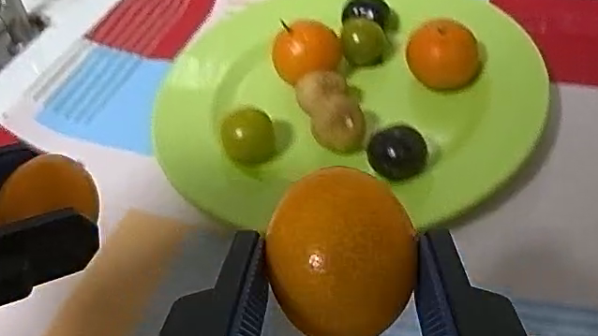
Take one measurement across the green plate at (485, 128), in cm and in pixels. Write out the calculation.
True size ≈ 21.6 cm
Edges: (154, 106), (549, 101)
Size in the image = √((549 - 154)² + (106 - 101)²) = 395 px
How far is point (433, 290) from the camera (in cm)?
9.8
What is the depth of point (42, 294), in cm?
24.6
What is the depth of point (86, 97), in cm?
36.4
